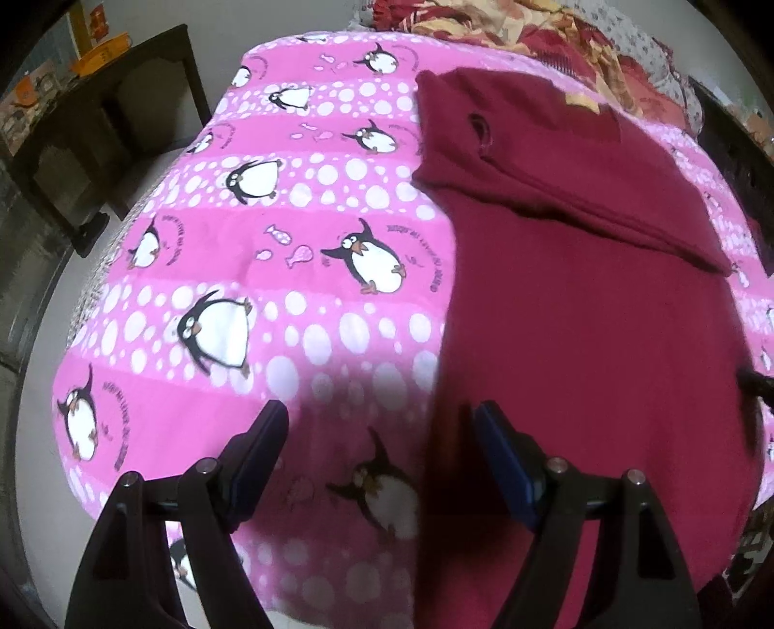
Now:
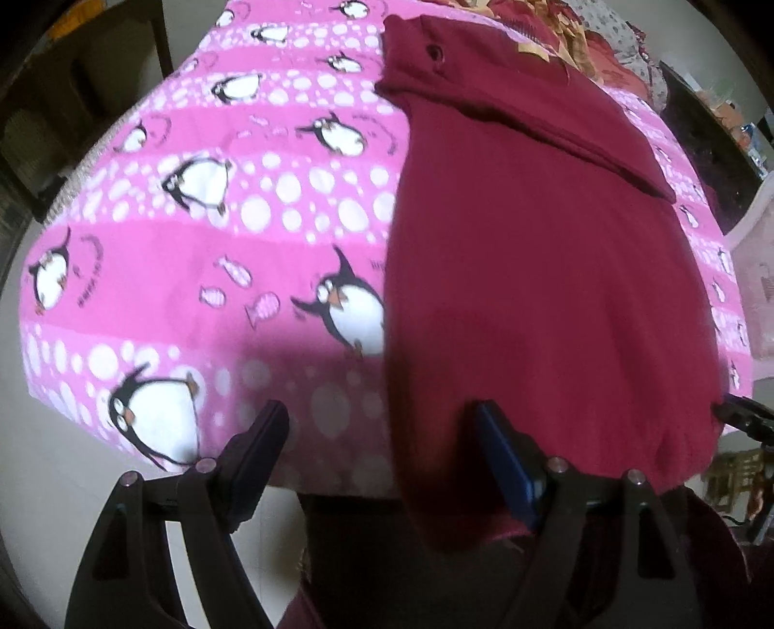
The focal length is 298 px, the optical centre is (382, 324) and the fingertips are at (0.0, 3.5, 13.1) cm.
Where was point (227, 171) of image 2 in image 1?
[247, 316]
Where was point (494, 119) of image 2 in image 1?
[549, 216]
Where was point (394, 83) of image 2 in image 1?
[435, 178]
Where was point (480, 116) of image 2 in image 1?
[534, 214]
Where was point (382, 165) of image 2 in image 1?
[424, 308]
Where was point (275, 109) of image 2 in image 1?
[298, 216]
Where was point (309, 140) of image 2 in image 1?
[338, 268]
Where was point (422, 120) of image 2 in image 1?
[469, 228]
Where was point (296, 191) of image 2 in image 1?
[326, 350]
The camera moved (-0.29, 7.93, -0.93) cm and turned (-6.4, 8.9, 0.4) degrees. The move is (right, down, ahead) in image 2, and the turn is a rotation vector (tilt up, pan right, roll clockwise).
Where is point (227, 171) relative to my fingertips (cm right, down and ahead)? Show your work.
In image 1: (247, 316)
Lens distortion: too large to triangulate
Depth ≈ 15.8 cm
Right of the camera ≈ -10.3 cm
Down from the camera ≈ -10.1 cm
Offset = (right, down, depth) - fingertips = (-10.3, -10.1, 15.8) - (0.0, 3.5, 13.1) = (-10.3, -13.6, 2.7) cm
Between the fingers? no
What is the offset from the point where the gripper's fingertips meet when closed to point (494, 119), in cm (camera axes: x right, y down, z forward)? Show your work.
In image 1: (549, 216)
Lens distortion: too large to triangulate
Depth ≈ 20.6 cm
Right of the camera ≈ 9.9 cm
Down from the camera ≈ -18.3 cm
Offset = (right, down, depth) - fingertips = (9.9, -18.3, 20.6) - (0.0, 3.5, 13.1) = (9.9, -21.8, 7.5) cm
Between the fingers? no
